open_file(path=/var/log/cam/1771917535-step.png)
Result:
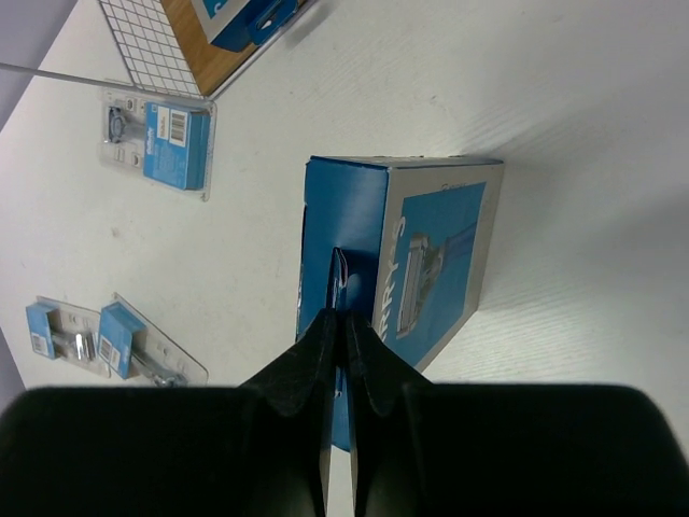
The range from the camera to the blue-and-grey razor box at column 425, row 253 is 18.7 cm.
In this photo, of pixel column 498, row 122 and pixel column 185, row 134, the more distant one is pixel column 185, row 134.
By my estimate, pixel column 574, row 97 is 26.3 cm from the camera.
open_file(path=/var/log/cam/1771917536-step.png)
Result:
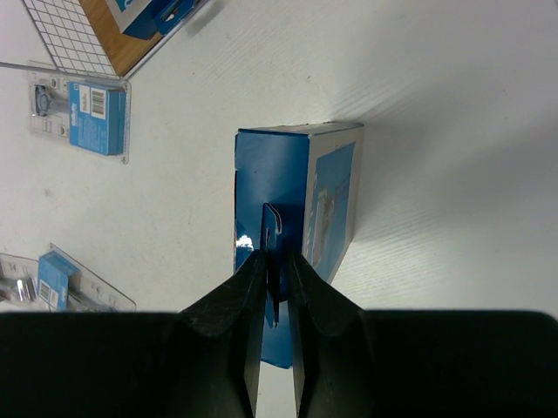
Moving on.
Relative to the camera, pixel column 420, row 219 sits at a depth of 30.3 cm.
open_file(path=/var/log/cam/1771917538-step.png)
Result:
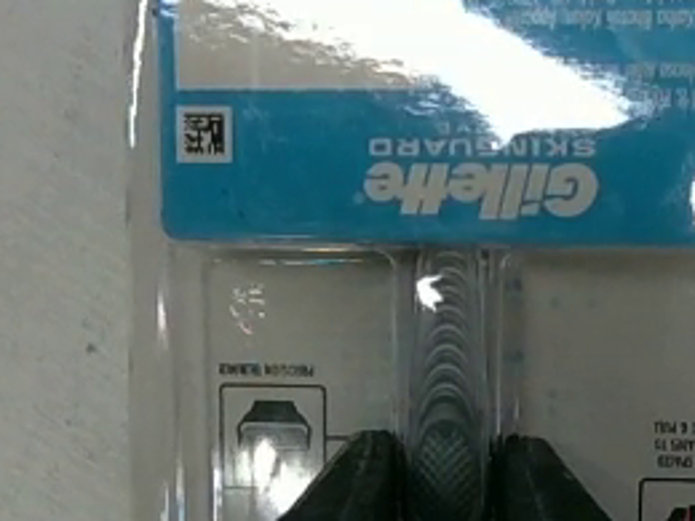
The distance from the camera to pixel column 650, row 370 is 14.6 cm.
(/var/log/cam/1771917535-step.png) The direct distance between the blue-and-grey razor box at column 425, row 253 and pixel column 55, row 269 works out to 67.2 cm.
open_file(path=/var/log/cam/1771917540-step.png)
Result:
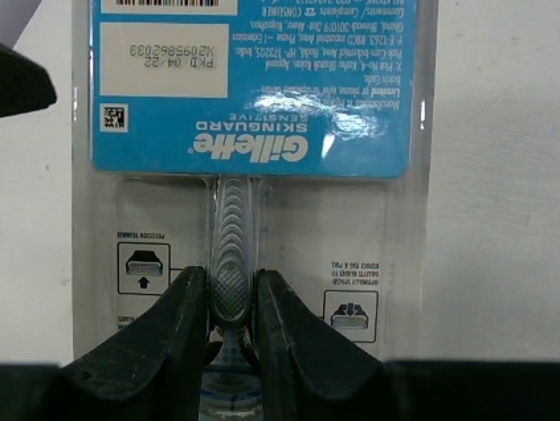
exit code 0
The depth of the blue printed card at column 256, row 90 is 12.7 cm.
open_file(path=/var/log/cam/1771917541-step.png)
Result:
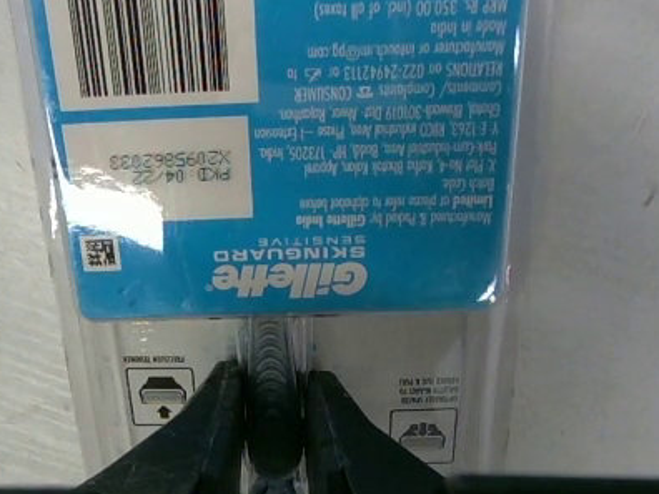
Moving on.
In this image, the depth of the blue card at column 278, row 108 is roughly 11.3 cm.
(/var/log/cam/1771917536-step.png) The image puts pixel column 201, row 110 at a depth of 37.1 cm.
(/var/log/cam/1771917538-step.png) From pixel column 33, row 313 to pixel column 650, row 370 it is 9.2 cm.
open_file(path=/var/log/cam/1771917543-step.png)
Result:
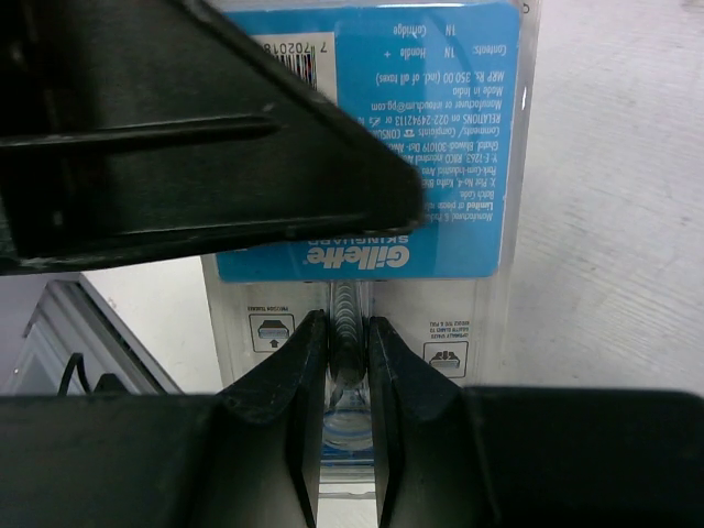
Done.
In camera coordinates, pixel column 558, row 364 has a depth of 26.0 cm.
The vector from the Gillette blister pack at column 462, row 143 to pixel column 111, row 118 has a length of 8.1 cm.
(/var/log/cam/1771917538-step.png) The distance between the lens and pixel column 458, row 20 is 12.8 cm.
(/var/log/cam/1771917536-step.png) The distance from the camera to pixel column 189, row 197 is 40.7 cm.
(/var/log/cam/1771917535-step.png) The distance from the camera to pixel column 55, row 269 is 65.3 cm.
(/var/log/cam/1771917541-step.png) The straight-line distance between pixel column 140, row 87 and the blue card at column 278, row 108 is 2.4 cm.
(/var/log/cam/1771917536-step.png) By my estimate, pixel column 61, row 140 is 47.7 cm from the camera.
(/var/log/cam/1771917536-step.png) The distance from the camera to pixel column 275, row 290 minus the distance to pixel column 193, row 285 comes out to -29.9 cm.
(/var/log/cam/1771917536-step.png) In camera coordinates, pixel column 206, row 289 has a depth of 43.0 cm.
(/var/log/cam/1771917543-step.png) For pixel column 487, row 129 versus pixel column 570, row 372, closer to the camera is pixel column 487, row 129.
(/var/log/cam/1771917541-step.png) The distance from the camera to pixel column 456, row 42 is 11.1 cm.
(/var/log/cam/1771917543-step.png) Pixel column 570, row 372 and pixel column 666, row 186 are 12.2 cm apart.
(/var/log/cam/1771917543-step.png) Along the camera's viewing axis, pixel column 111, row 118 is 8.6 cm out.
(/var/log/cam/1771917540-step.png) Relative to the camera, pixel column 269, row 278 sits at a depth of 13.1 cm.
